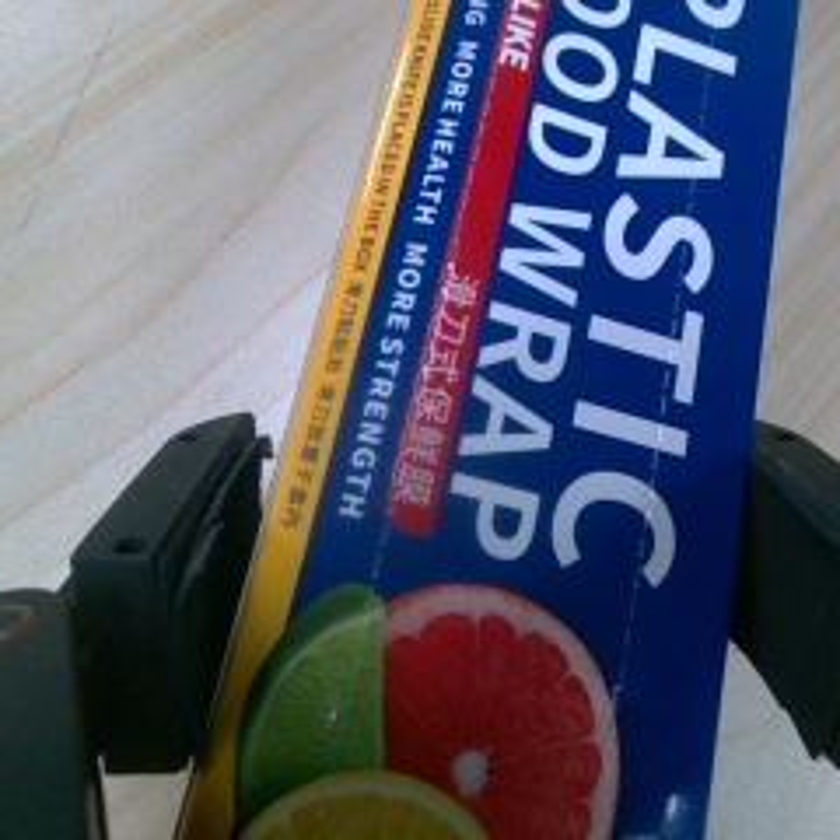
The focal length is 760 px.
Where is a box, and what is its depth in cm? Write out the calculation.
Location: (470, 691)
Opposite edges: (298, 396), (747, 450)
Span in pixels = sqrt((747 - 298)**2 + (450 - 396)**2) = 452 px
Actual span ~ 4.6 cm
Distance from the camera = focal length * actual span / span in pixels = 760 * 4.6 / 452 = 7.7 cm
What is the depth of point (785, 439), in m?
0.084
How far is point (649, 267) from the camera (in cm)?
8.9
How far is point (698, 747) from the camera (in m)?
0.076
